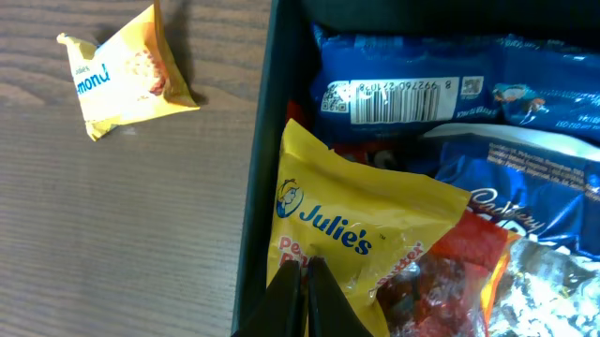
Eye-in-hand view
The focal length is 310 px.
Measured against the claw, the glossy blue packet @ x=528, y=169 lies right.
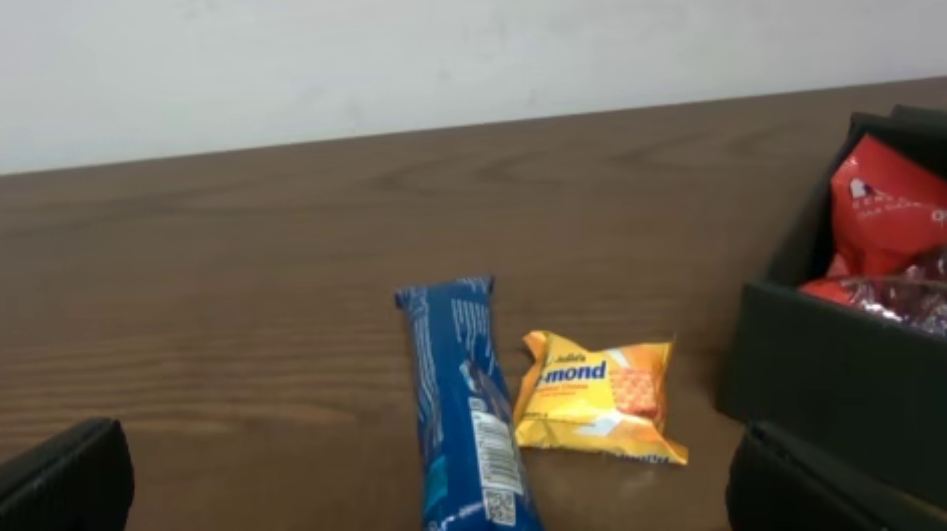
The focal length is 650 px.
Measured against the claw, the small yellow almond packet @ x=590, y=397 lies right.
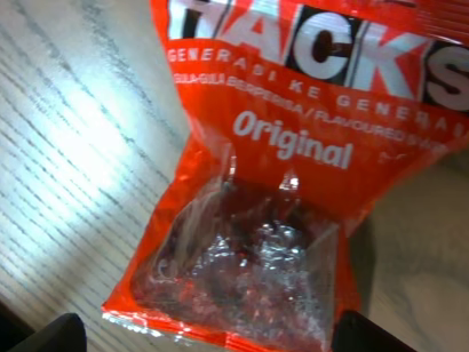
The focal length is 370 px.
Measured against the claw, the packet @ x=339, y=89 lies right.
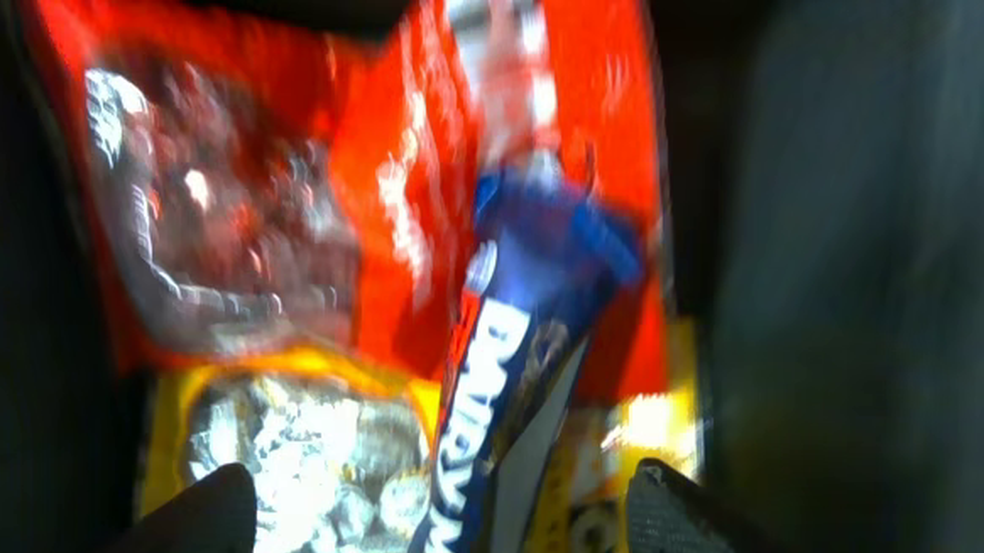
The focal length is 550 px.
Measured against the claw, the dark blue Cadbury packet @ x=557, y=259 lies right.
